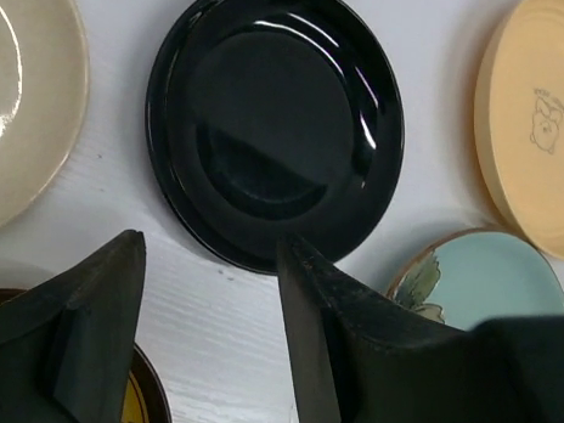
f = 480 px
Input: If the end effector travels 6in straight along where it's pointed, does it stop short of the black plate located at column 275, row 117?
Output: nope
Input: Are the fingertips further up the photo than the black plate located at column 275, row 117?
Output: nope
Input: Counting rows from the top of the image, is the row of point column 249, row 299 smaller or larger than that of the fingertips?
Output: larger
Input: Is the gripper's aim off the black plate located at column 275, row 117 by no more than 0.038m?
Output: nope
